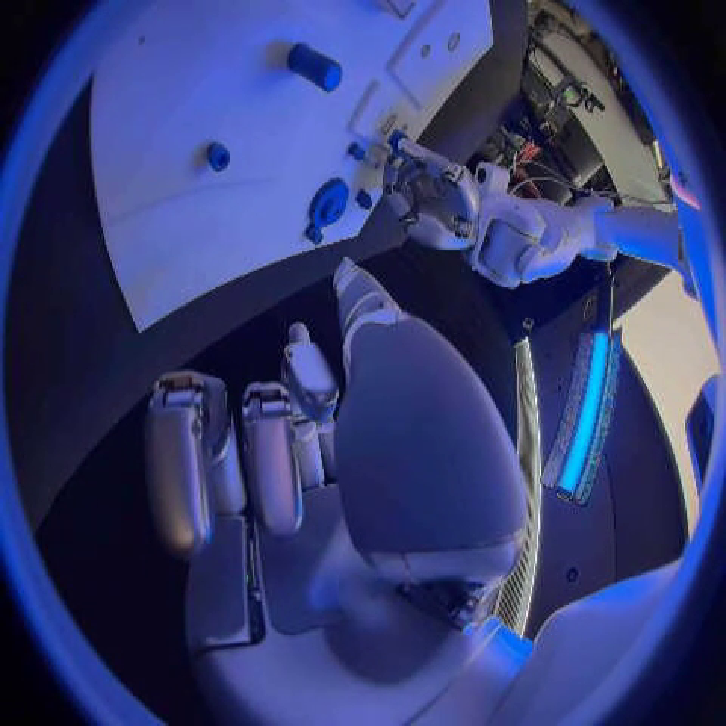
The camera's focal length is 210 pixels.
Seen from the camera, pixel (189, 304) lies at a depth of 7 in.
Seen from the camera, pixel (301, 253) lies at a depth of 12 in.
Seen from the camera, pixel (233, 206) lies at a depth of 5 in.
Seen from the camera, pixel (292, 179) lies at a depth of 7 in.
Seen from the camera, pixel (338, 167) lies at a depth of 8 in.
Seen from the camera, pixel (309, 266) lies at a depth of 14 in.
